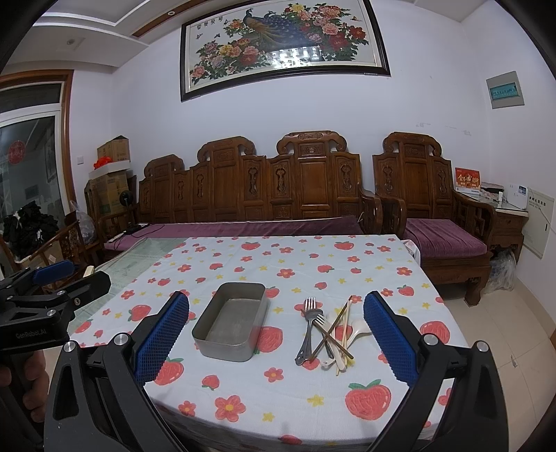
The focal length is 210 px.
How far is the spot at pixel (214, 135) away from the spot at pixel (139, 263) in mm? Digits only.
1276

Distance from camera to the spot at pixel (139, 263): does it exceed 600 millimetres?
yes

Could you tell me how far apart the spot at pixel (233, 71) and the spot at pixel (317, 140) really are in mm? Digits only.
949

